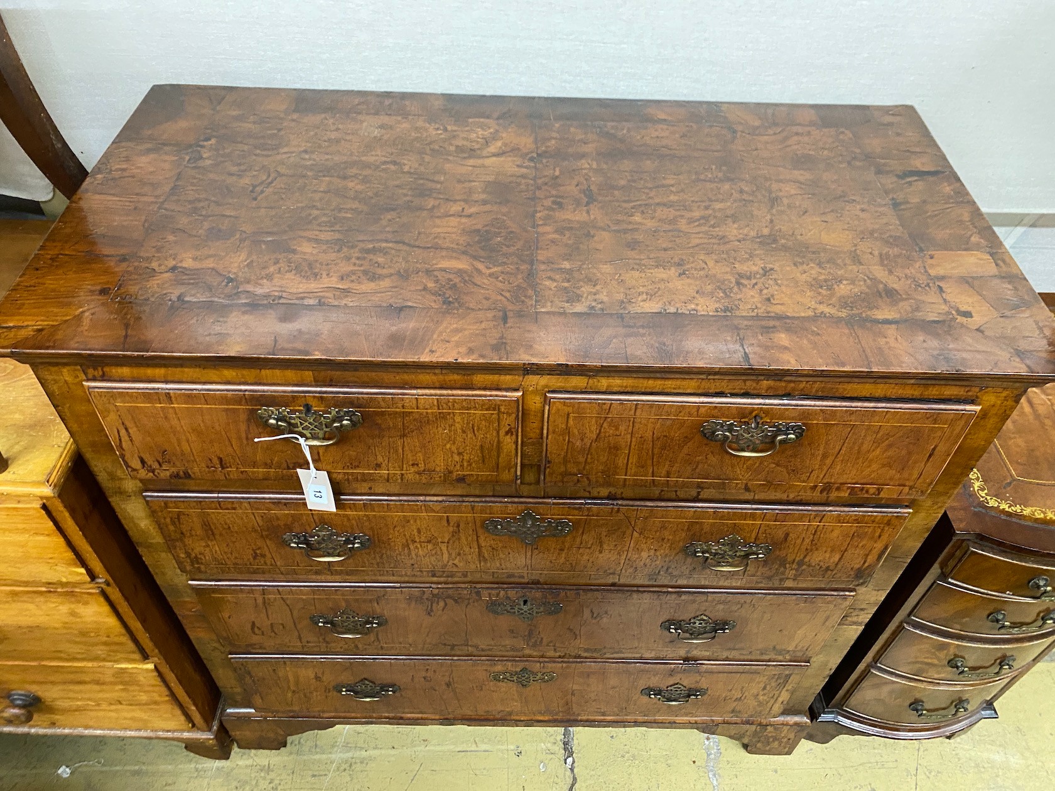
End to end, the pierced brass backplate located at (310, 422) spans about 0.11 m.
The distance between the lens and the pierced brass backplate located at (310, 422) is 0.96 m.
